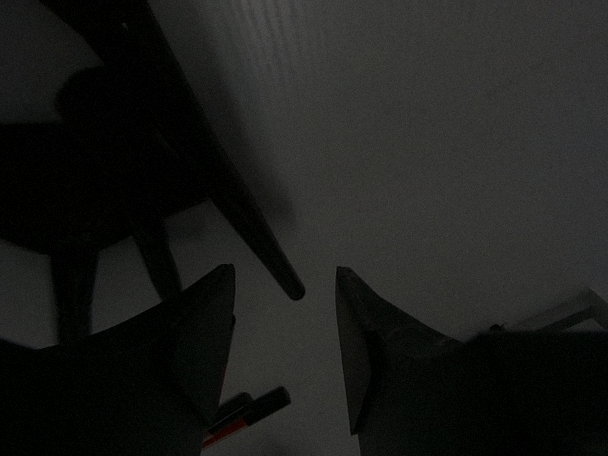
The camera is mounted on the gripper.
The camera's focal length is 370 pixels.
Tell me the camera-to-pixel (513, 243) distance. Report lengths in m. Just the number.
0.265
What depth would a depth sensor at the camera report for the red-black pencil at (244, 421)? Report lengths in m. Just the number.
0.292
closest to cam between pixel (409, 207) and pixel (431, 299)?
pixel (409, 207)
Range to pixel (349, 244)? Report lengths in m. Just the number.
0.202
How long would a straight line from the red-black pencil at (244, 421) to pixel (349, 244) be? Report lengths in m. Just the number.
0.182
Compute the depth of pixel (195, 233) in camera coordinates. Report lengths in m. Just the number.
0.160
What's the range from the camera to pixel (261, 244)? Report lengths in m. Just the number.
0.167
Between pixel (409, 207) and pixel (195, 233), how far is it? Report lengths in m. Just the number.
0.111
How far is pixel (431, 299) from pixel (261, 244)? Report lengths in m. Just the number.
0.168
